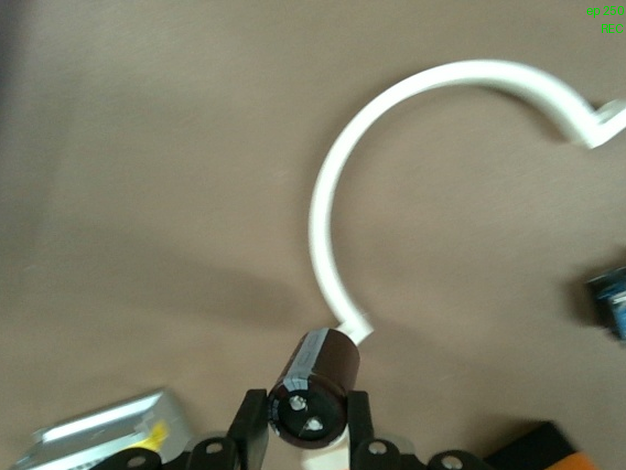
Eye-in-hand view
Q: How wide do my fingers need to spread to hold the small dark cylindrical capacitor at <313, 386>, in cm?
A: 2.4
